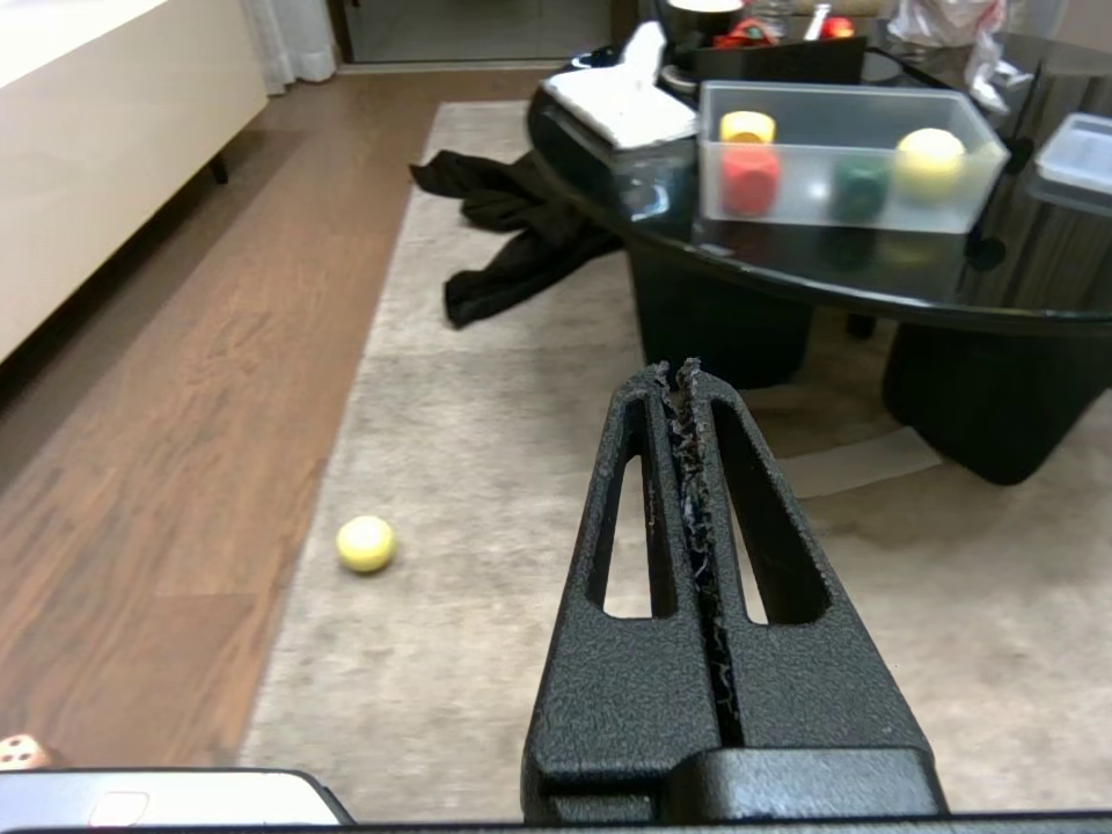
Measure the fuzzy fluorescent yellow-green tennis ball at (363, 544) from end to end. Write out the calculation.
Real span ~ 6.5 cm
Edges: (337, 544), (394, 544)
Span in pixels = 394 - 337 = 57 px
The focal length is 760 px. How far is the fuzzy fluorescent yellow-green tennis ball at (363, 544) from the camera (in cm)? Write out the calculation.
Depth = focal length * real span / span in pixels = 760 * 6.5 / 57 = 86.7 cm
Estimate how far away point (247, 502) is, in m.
1.018
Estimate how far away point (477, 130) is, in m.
2.070
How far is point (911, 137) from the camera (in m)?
0.717
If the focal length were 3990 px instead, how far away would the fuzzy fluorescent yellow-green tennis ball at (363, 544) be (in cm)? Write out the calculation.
Depth = focal length * real span / span in pixels = 3990 * 6.5 / 57 = 455.0 cm
